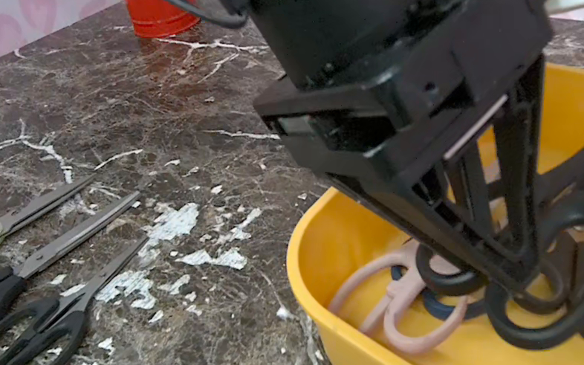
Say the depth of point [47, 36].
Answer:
Point [47, 36] has a depth from the camera of 0.732 metres.
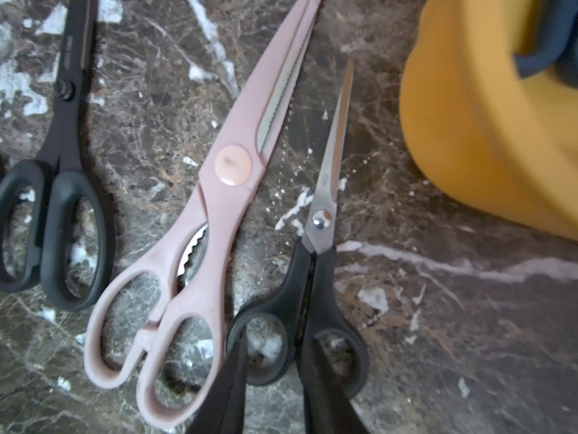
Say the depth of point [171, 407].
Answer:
Point [171, 407] has a depth from the camera of 0.122 metres.
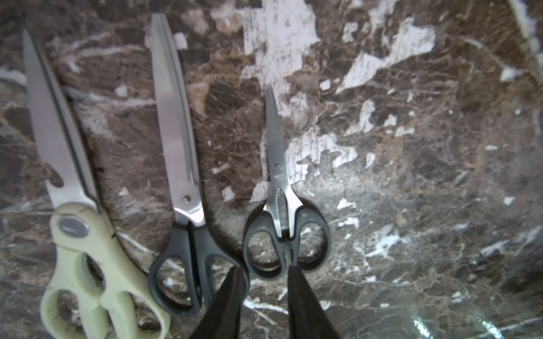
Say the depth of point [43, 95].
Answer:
Point [43, 95] has a depth from the camera of 0.084 metres.
